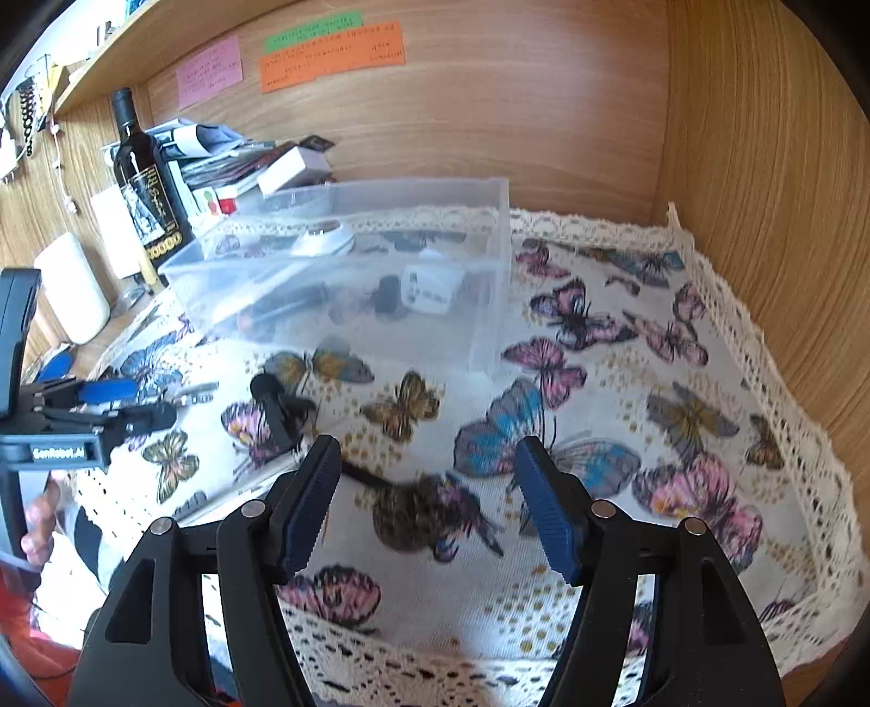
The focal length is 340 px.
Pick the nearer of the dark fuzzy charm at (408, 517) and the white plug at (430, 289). the dark fuzzy charm
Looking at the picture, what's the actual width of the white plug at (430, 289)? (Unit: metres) 0.030 m
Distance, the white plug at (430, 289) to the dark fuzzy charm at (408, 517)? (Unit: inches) 4.3 in
